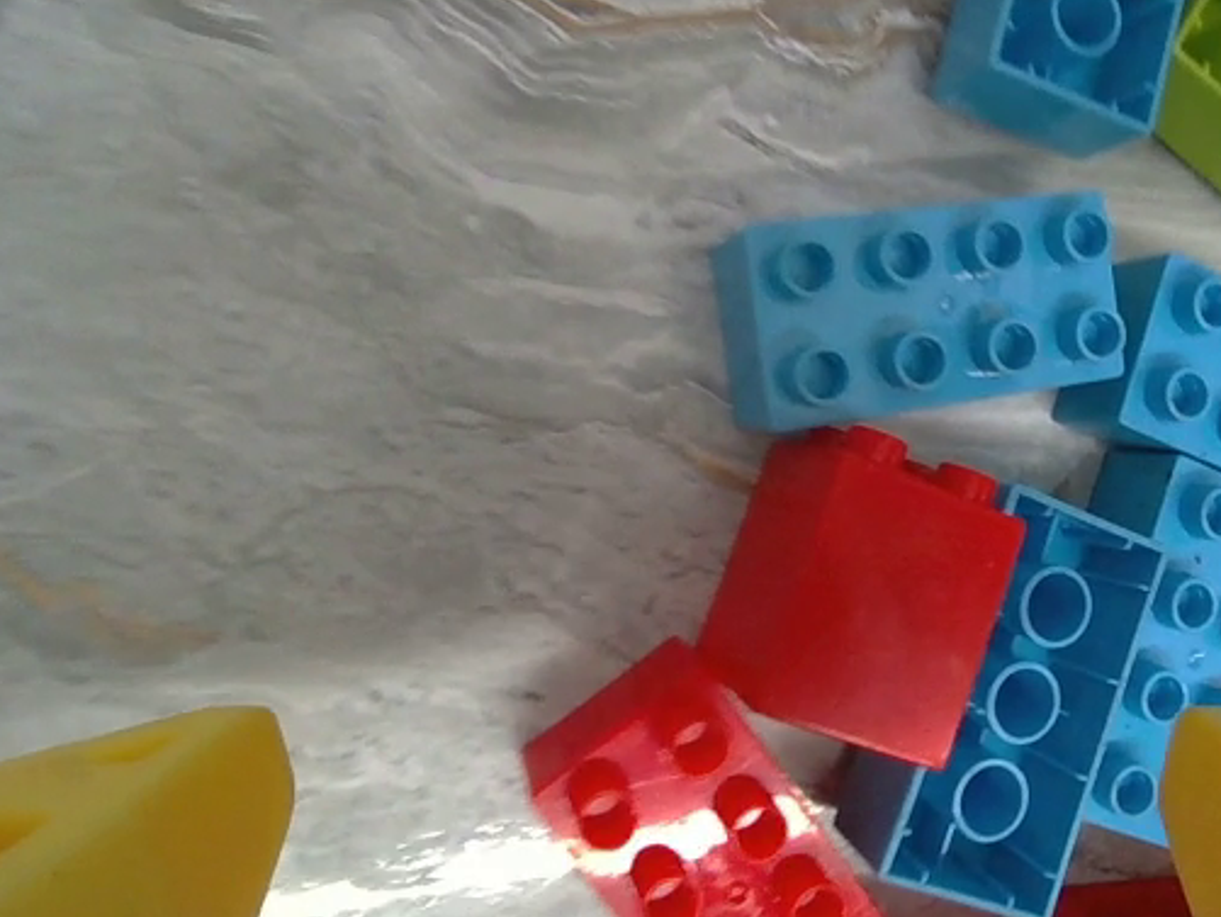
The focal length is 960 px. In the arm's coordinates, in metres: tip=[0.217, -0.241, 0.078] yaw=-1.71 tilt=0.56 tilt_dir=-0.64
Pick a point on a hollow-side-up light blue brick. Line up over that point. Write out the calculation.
Hollow-side-up light blue brick: at (976, 833)
Where the gripper would land: (608, 634)
Offset right in the picture ≈ 0.055 m
Offset up in the picture ≈ -0.030 m
Picture right, in the arm's axes = (cos(yaw), sin(yaw)) = (cos(-1.71), sin(-1.71)) = (-0.139, -0.990)
Picture up, in the arm's axes = (-sin(yaw), cos(yaw)) = (0.990, -0.139)
Move = offset right · picture right + offset up · picture up = 0.055 · (-0.139, -0.990) + (-0.030) · (0.990, -0.139) = (-0.037, -0.050) m
Target = tip + move = (0.217, -0.241) + (-0.037, -0.050) = (0.180, -0.291) m
Distance to move = √((-0.037)² + (-0.050)²) = 0.062 m
Lined up before moving (within 0.02 m)? 0.062 ≥ 0.02, so no
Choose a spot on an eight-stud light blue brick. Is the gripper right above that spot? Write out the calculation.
Eight-stud light blue brick: at (1214, 631)
Where the gripper would land: (608, 634)
Offset right in the picture ≈ 0.102 m
Offset up in the picture ≈ -0.001 m
Picture right, in the arm's axes = (cos(yaw), sin(yaw)) = (cos(-1.71), sin(-1.71)) = (-0.139, -0.990)
Picture up, in the arm's axes = (-sin(yaw), cos(yaw)) = (0.990, -0.139)
Move = offset right · picture right + offset up · picture up = 0.102 · (-0.139, -0.990) + (-0.001) · (0.990, -0.139) = (-0.015, -0.101) m
Target = tip + move = (0.217, -0.241) + (-0.015, -0.101) = (0.202, -0.342) m
Distance to move = √((-0.015)² + (-0.101)²) = 0.102 m
Lined up (within 0.02 m)? 0.102 ≥ 0.02, so no
